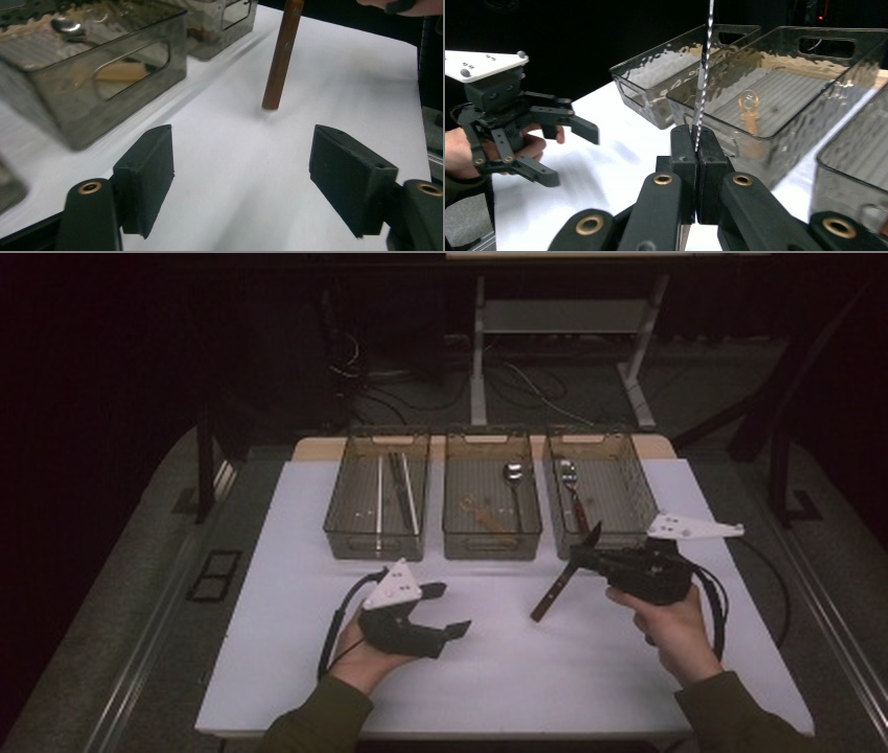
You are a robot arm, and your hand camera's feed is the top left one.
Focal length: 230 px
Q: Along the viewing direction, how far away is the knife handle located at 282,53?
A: 0.196 m
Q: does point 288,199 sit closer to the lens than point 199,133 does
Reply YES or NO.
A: YES
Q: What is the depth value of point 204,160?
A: 0.194 m
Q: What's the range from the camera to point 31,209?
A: 0.152 m
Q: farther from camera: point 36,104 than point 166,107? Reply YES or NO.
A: NO
